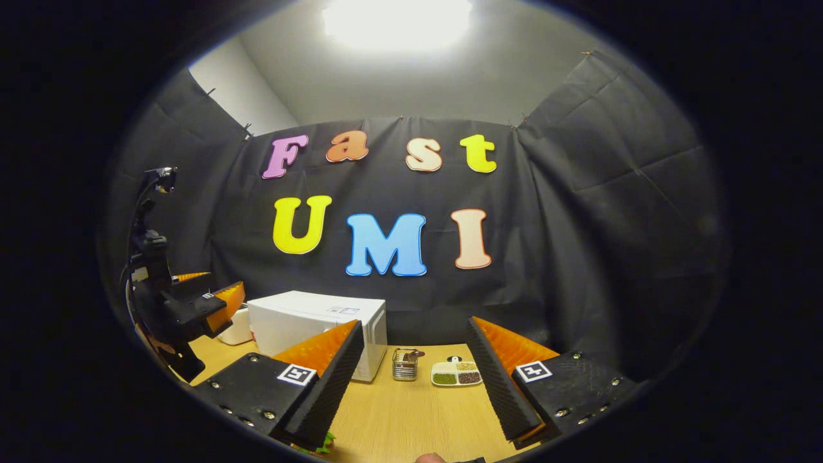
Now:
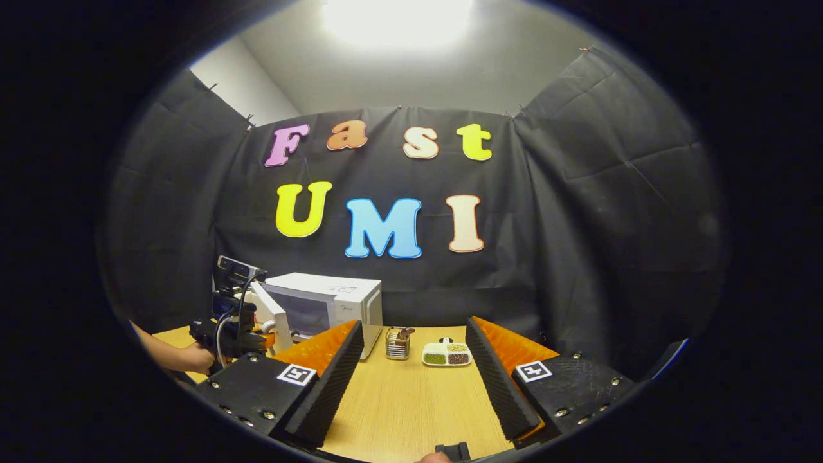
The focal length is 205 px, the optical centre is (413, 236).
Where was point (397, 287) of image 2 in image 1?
[401, 306]
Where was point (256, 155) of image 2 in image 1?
[253, 166]
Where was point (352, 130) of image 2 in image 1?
[353, 141]
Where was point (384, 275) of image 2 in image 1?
[387, 294]
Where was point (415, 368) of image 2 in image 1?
[424, 389]
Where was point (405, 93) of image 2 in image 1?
[404, 104]
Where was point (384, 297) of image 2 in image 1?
[389, 317]
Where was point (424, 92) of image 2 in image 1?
[423, 103]
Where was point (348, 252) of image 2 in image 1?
[350, 270]
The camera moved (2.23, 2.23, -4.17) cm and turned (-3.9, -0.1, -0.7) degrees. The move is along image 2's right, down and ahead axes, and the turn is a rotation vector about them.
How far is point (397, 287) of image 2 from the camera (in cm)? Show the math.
Match in image 1: (401, 306)
Lens distortion: too large to triangulate
Estimated depth ≈ 89.7 cm
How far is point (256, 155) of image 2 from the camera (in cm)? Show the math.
Match in image 1: (253, 166)
Lens distortion: too large to triangulate
Estimated depth ≈ 95.0 cm
